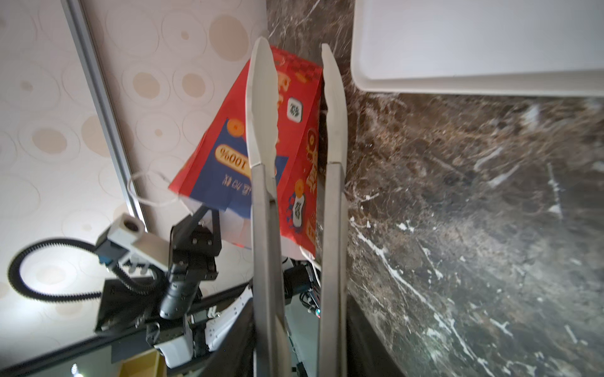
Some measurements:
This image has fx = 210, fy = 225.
Against the red paper bag @ x=212, y=178, is the white tray @ x=525, y=47 positioned right or left in this shot?
A: right
B: left
-> A: right
What is the depth of the red paper bag @ x=212, y=178 relative to the white tray @ x=525, y=47, as seen from the camera: closer or farther?
A: closer
B: farther
-> B: farther
In the image, should the white tray @ x=525, y=47 move up or down to reach the red paper bag @ x=212, y=178?
A: down
B: up
-> A: down
